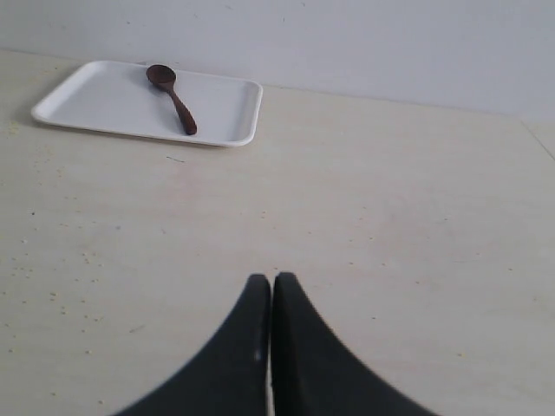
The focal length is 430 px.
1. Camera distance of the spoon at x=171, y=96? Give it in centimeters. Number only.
57.4
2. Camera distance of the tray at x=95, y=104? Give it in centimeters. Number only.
55.1
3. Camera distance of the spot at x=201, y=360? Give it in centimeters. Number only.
7.5
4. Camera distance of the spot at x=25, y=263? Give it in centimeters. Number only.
33.8
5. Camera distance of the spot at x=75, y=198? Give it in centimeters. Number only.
40.4
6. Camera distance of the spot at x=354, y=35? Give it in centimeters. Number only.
61.4
